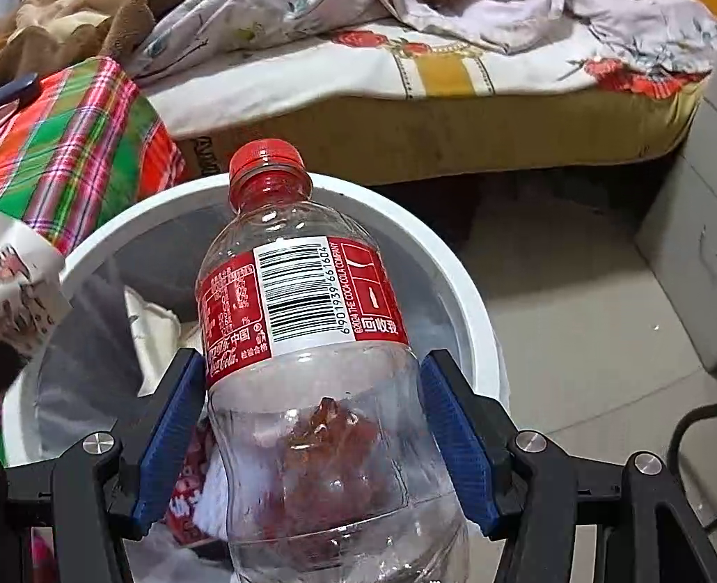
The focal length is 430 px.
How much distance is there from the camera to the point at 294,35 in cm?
60.2

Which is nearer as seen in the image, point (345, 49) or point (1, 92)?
point (1, 92)

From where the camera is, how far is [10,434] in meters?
0.14

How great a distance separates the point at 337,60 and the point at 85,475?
631mm

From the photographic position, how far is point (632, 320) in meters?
0.76

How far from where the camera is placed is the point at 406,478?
10.0 cm

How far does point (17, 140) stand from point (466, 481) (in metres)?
0.46

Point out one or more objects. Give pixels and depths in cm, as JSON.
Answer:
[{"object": "empty plastic bottle", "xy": [319, 382], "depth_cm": 9.8}]

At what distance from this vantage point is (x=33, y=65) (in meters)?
0.45

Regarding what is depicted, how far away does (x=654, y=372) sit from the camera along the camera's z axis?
2.287ft

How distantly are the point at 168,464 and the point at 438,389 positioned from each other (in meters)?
0.07

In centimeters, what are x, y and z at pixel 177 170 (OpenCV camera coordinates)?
(-23.6, -15.7, 51.0)

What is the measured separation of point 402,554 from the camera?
92 millimetres

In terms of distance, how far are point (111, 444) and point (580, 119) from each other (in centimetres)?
75.0

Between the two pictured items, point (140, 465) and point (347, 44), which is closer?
point (140, 465)

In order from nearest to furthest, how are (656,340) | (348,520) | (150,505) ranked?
1. (150,505)
2. (348,520)
3. (656,340)

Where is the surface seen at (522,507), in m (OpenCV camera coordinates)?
(0.032, 0.041, 0.070)

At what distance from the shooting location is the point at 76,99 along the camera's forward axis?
13.32 inches
